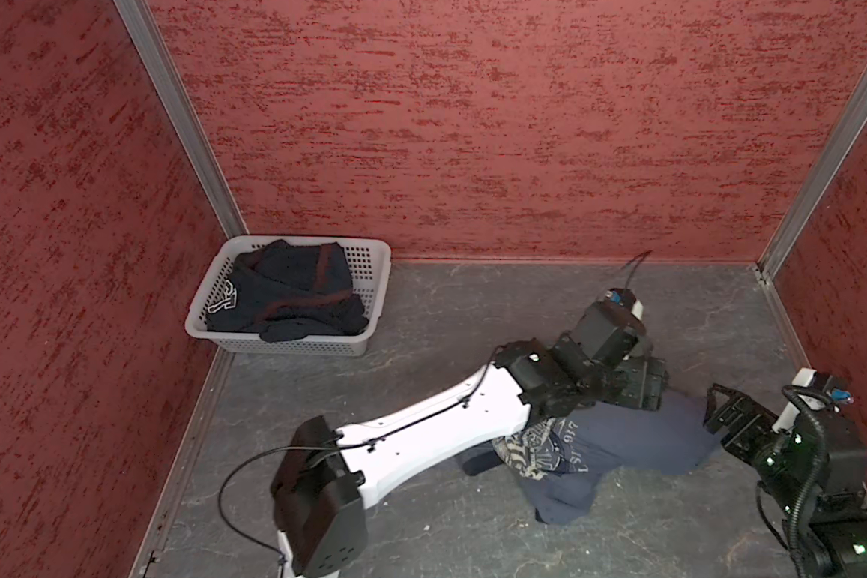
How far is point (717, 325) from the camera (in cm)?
114.0
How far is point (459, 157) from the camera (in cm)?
105.4
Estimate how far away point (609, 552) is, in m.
0.845
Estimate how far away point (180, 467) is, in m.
0.974
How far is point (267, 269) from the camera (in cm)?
109.8
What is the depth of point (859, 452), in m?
0.521
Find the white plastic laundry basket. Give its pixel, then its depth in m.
(281, 294), 1.070 m
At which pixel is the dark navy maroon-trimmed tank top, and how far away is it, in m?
(281, 291), 1.075 m
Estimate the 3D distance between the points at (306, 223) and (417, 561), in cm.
74.0
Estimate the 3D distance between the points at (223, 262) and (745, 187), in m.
1.084
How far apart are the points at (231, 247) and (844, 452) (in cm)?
110.3
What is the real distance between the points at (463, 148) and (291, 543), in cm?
77.1
